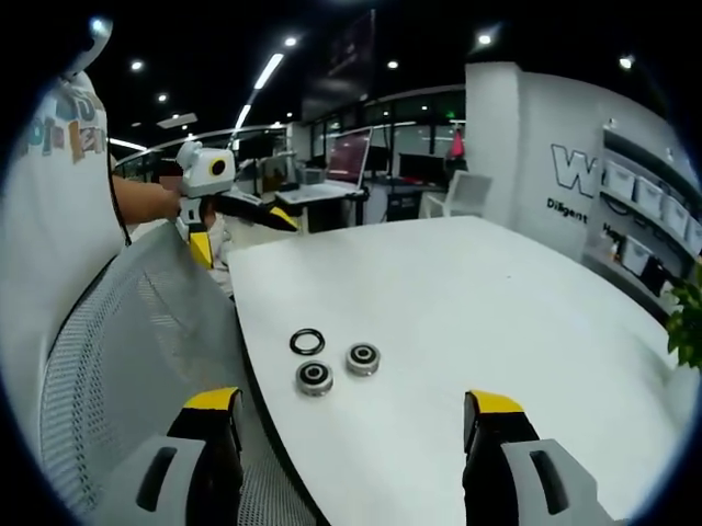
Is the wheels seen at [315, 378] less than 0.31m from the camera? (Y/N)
Y
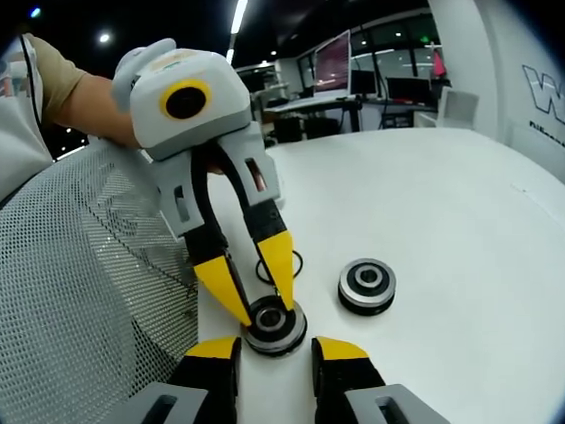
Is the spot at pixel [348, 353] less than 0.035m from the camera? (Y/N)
N
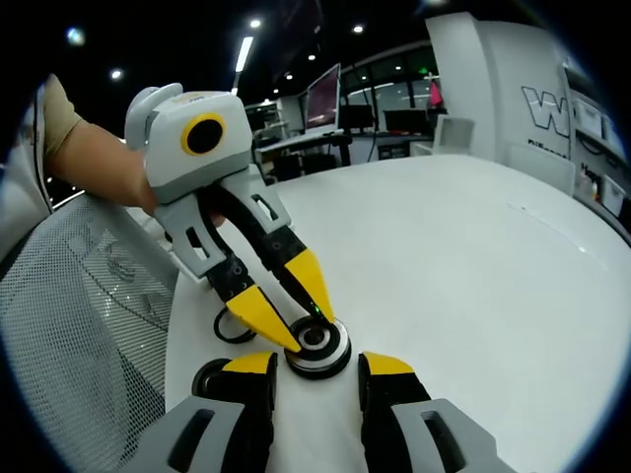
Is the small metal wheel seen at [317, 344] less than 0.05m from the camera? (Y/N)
N
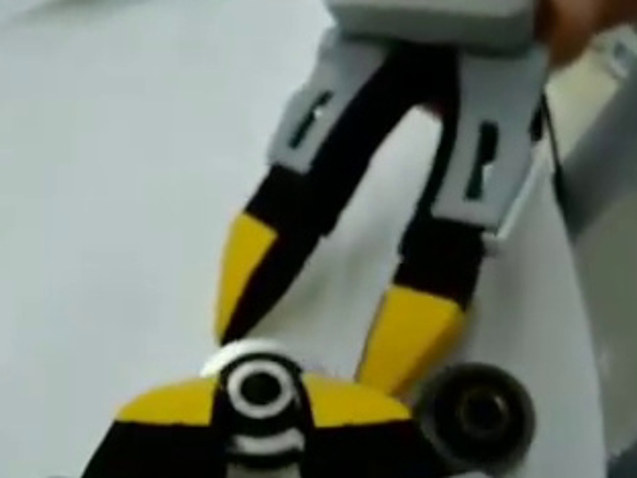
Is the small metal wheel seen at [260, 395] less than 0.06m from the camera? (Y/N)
N
